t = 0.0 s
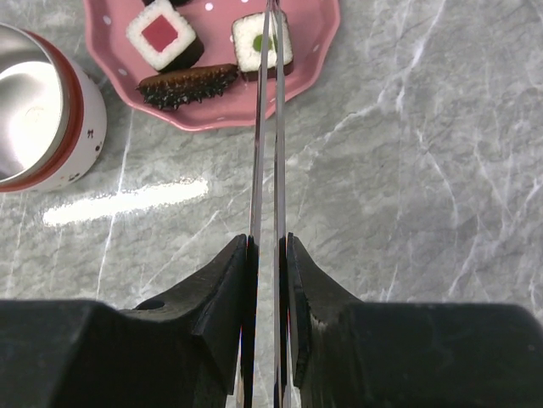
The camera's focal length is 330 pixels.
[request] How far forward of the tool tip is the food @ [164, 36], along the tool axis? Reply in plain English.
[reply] Roughly 6.4 inches.
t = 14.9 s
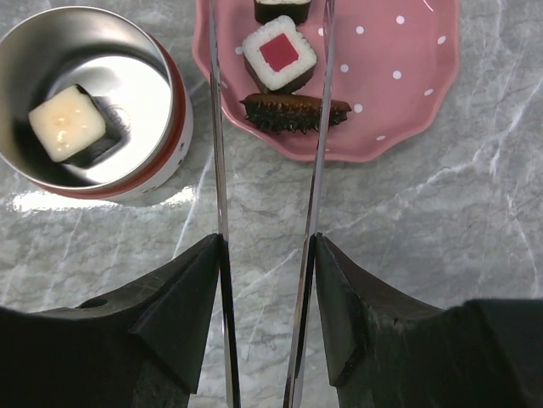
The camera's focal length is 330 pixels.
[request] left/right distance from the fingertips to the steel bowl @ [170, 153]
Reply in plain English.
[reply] Should be 2.5 inches to the left.
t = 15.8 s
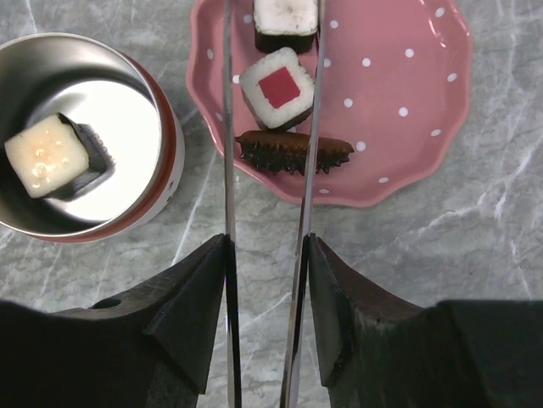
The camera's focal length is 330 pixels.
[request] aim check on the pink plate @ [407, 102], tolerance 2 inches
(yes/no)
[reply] No
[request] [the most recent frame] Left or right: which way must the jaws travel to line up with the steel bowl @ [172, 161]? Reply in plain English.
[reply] Left, that's it.
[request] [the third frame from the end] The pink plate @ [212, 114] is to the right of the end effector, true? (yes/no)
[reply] No
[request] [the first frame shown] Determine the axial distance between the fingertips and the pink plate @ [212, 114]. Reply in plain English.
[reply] It's 5.5 inches.
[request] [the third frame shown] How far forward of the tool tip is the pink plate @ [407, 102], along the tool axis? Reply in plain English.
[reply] The pink plate @ [407, 102] is 5.1 inches ahead.
